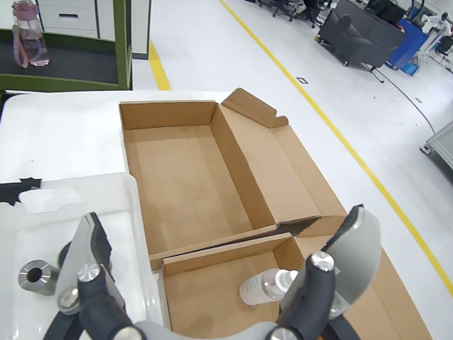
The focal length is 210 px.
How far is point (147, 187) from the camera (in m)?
0.41
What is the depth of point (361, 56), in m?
2.90
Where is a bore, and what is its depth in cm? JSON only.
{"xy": [35, 276], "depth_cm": 26.1}
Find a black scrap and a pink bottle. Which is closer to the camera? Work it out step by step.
Black scrap: pixel (13, 190), depth ≈ 25.6 cm
Pink bottle: pixel (28, 31), depth ≈ 70.3 cm
Comparison: 25.6 < 70.3
Closer: black scrap
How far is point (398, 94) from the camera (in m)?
3.08
